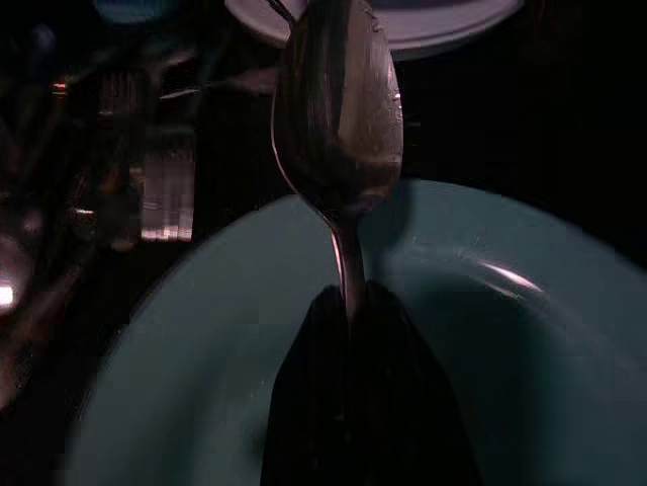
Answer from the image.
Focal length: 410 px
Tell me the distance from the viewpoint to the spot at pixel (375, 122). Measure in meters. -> Roughly 0.113 meters
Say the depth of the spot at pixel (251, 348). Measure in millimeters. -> Roughly 148 millimeters
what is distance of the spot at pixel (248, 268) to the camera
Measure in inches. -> Roughly 6.1 inches
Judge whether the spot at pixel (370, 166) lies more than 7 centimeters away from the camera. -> Yes
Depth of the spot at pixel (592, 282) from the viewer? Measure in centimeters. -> Roughly 14.2 centimeters
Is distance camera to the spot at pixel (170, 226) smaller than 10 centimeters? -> No
